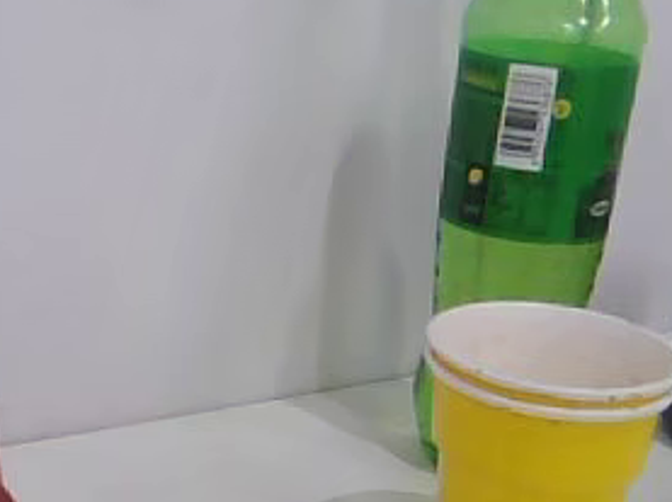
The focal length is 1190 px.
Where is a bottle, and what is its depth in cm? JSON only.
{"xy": [556, 15], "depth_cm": 38.4}
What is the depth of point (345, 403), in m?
0.503
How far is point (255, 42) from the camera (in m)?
0.434
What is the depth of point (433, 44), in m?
0.471
